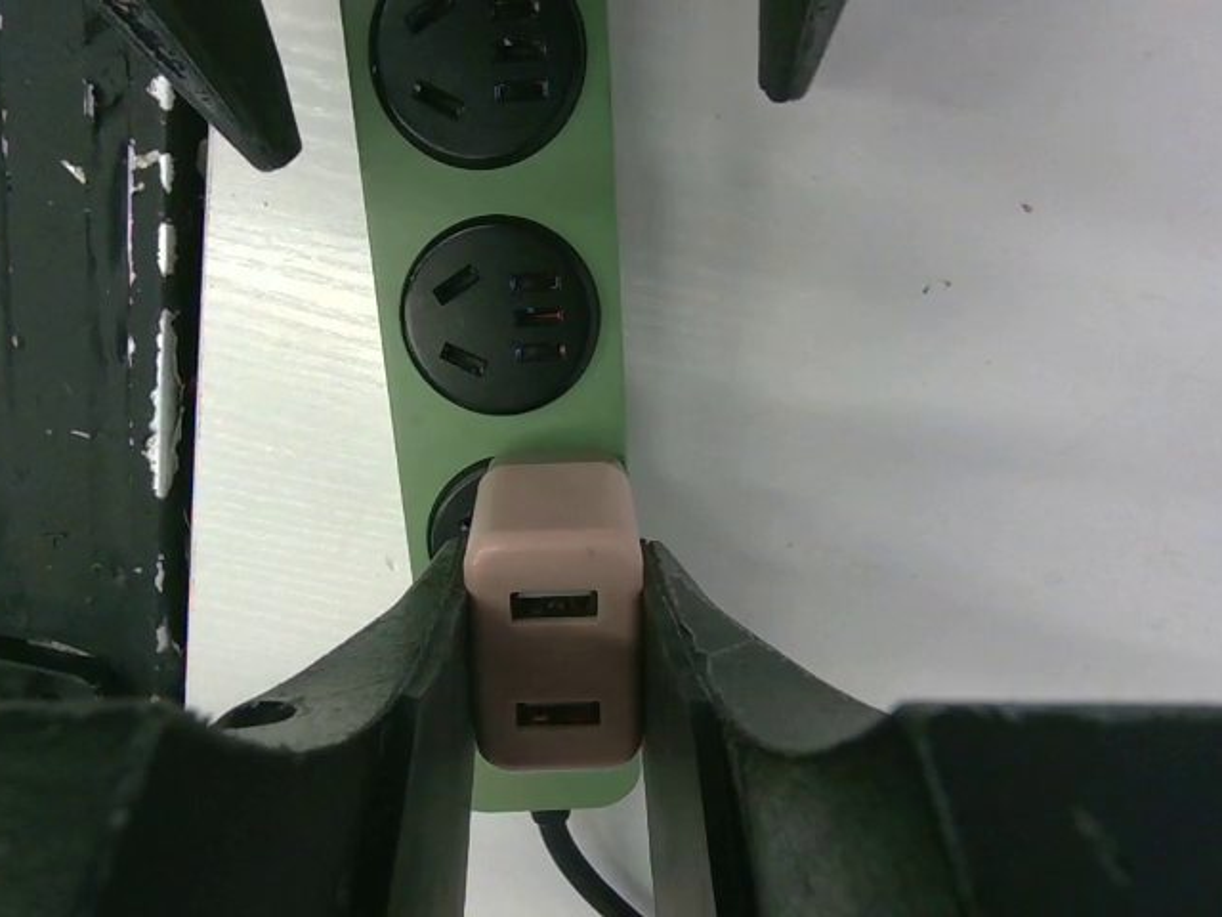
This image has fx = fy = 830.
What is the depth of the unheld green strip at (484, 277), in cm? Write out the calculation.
Physical size ≈ 4.4 cm
Edge pixels: (377, 284), (618, 270)
Size in the image = √((618 - 377)² + (284 - 270)²) = 241 px
Distance = focal length × physical size / size in the image = 830 × 4.4 / 241 = 15.2 cm
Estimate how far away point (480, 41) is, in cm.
13.8
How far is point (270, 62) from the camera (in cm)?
13.0
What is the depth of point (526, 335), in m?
0.152
